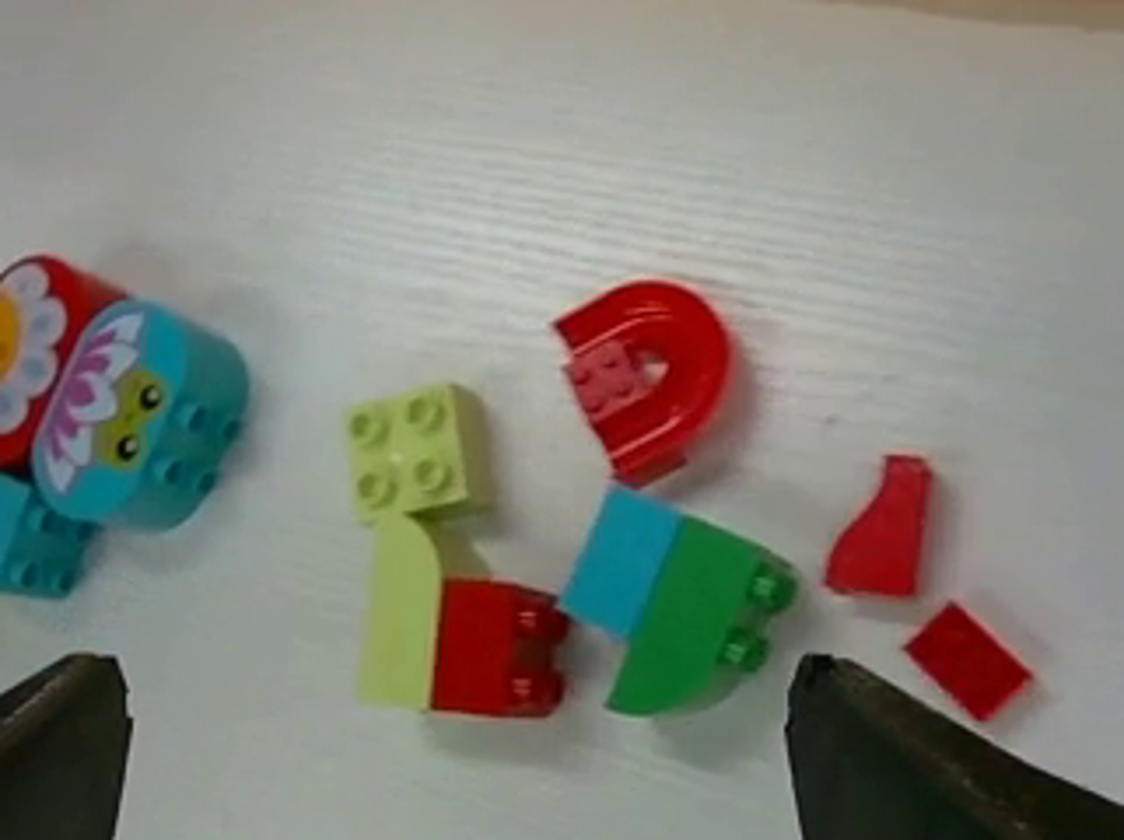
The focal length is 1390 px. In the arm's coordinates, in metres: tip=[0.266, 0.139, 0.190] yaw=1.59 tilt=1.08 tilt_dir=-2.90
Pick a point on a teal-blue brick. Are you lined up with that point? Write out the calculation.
Teal-blue brick: pixel (15, 547)
Where the gripper would land if lowered vertically: (779, 716)
Error right in the picture ≈ -0.203 m
Error up in the picture ≈ 0.047 m
Picture right, in the arm's axes = (cos(yaw), sin(yaw)) = (cos(1.59), sin(1.59)) = (-0.019, 1.000)
Picture up, in the arm's axes = (-sin(yaw), cos(yaw)) = (-1.000, -0.019)
Move = error right × picture right + error up × picture up = -0.203 × (-0.019, 1.000) + 0.047 × (-1.000, -0.019) = (-0.043, -0.204) m
New position = tip + move = (0.266, 0.139) + (-0.043, -0.204) = (0.223, -0.065) m
Distance to move = √((-0.043)² + (-0.204)²) = 0.208 m
Lined up (within 0.02 m)? 0.208 ≥ 0.02, so no
